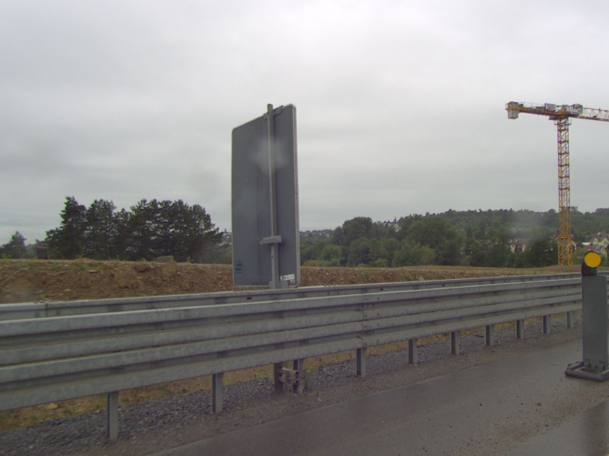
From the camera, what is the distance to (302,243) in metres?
5.36

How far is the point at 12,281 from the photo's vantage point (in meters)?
10.1

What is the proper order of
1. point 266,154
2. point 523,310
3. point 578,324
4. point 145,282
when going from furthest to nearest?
point 145,282
point 578,324
point 523,310
point 266,154

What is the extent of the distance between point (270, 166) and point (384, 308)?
218 cm

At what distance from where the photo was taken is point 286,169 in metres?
5.54

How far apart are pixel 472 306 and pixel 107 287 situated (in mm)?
8347

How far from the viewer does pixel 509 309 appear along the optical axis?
789 cm

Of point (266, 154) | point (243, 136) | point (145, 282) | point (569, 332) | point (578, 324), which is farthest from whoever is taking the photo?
point (145, 282)

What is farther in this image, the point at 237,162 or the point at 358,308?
the point at 237,162

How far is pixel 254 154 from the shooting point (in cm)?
606

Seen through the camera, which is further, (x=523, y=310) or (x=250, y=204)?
(x=523, y=310)

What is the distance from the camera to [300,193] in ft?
18.0

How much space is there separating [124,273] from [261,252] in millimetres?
6939

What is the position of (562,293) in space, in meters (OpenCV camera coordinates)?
(4.88, 1.18, 8.94)

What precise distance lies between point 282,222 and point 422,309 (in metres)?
2.30

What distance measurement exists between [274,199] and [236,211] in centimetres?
84

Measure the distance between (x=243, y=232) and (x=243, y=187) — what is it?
552 mm

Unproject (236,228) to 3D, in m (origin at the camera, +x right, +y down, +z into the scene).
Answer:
(-0.89, 0.01, 6.25)

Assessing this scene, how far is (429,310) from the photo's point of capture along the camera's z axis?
650 cm

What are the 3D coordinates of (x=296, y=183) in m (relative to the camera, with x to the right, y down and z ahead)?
(-0.09, -0.48, 5.43)

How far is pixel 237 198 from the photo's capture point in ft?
20.4

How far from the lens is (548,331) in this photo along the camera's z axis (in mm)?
8987
